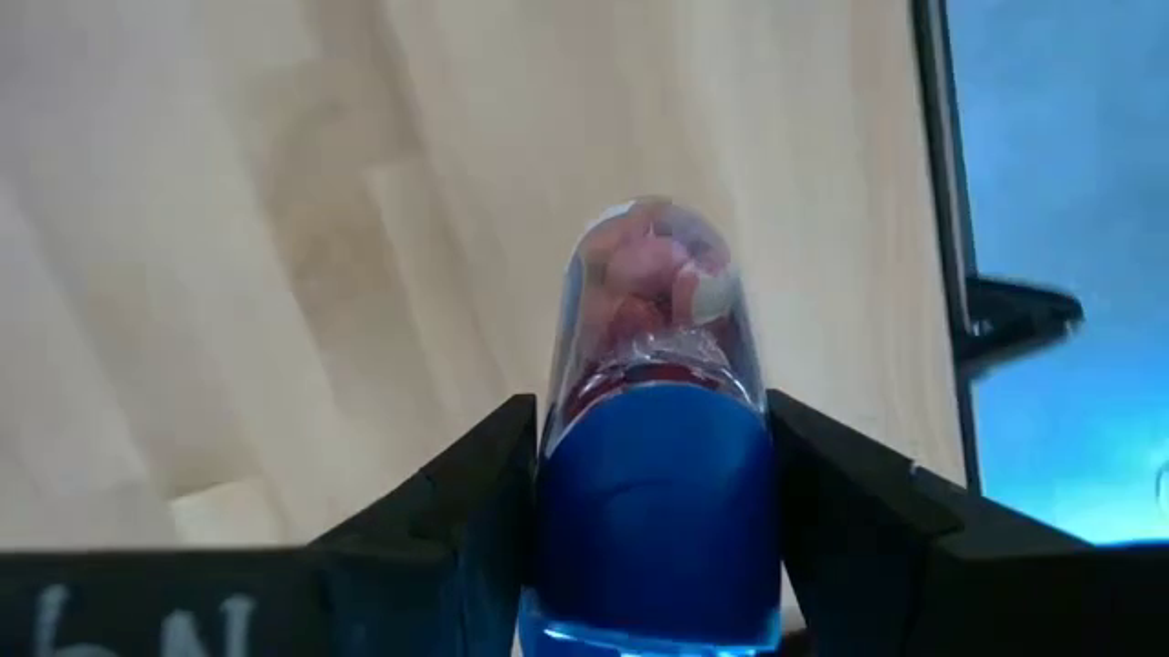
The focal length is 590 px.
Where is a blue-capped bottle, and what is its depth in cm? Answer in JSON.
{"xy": [654, 572], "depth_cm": 7.7}
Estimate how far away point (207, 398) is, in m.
0.26
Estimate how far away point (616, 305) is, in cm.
10.1
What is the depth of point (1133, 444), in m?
1.31
